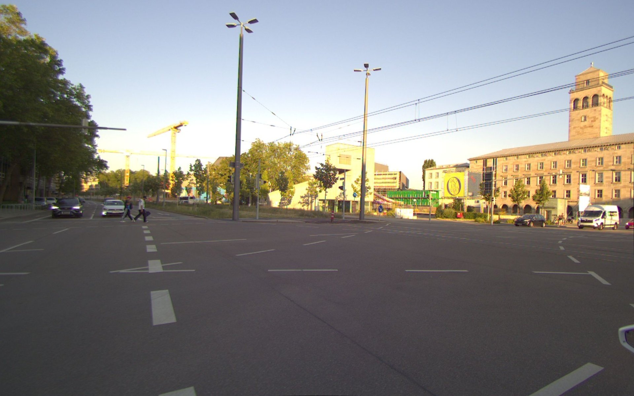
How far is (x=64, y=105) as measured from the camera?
125 feet

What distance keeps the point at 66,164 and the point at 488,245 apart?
5354cm

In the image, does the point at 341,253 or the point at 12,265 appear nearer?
the point at 12,265

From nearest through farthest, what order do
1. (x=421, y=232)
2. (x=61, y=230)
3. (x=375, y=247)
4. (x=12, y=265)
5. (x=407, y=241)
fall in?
(x=12, y=265) < (x=375, y=247) < (x=407, y=241) < (x=61, y=230) < (x=421, y=232)

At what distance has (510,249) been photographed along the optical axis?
10884mm

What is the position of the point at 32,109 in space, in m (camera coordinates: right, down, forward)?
(-24.59, -7.46, 27.86)

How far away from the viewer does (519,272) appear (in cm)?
706

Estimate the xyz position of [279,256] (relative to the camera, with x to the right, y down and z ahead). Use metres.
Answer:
(-1.03, 1.39, 8.34)

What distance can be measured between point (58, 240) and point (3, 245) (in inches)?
51.4

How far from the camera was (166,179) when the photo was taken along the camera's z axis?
54.5 m

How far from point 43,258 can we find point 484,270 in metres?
9.87

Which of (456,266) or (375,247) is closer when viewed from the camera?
(456,266)

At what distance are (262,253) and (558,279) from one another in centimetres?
675

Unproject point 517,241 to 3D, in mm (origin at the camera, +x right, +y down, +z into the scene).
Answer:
(8207, 1648, 13450)

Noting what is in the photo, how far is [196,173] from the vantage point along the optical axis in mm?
37422

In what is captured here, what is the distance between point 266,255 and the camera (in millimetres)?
8505

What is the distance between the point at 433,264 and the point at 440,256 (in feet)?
4.57

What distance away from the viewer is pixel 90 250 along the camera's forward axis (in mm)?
8609

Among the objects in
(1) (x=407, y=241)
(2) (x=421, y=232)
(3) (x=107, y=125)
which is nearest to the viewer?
(1) (x=407, y=241)

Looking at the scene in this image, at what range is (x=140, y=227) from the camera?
15922 millimetres

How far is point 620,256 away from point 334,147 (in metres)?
56.6

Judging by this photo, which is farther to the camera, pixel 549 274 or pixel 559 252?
pixel 559 252

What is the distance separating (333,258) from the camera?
834 cm
